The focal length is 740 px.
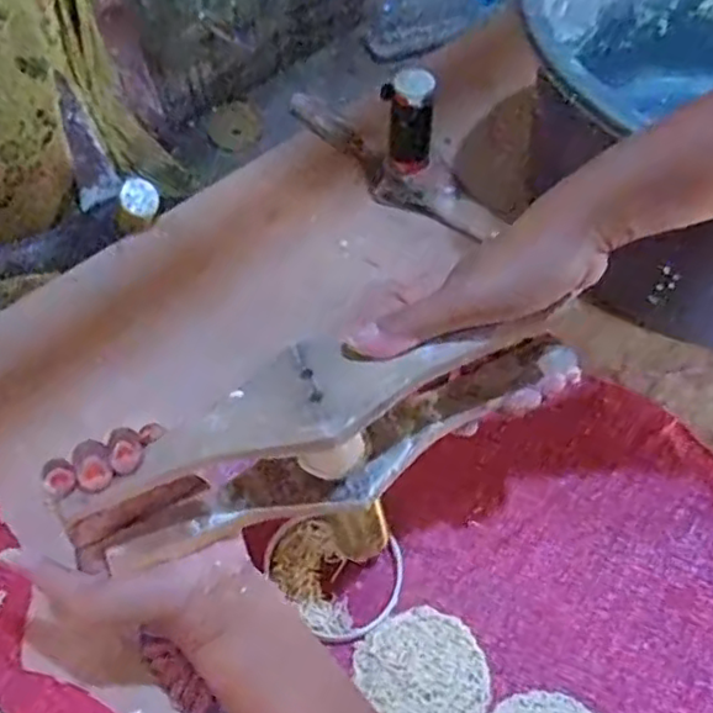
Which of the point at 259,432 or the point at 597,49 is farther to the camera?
the point at 597,49

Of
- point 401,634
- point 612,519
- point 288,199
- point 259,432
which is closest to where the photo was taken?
point 259,432

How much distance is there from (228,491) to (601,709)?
0.255 m

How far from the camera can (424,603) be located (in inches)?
18.11

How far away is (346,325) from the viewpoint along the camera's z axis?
61.3cm

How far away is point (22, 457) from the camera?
515 millimetres

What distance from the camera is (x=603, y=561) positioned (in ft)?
1.584

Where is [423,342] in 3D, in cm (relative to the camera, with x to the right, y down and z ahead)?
(3.2, -0.5, 36.7)

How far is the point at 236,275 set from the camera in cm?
62.4

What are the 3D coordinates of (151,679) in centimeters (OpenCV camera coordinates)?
(-12.5, 19.7, 42.2)

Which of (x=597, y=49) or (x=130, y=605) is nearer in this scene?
(x=130, y=605)

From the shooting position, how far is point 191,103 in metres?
0.848

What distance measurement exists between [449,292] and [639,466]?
0.798 ft

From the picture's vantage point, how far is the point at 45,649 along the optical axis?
43.0 centimetres

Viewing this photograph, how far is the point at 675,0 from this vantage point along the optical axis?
72.9 centimetres

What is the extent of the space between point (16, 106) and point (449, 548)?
1.596 feet

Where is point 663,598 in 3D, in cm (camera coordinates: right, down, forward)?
(19.4, 15.6, 46.7)

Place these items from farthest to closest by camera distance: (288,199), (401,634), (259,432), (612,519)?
(288,199) > (612,519) > (401,634) > (259,432)

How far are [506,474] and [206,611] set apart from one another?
239mm

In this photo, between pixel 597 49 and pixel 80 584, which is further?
pixel 597 49

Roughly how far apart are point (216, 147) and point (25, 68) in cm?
27.6

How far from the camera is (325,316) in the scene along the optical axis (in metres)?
0.614

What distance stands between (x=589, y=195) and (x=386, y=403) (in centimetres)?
13.7
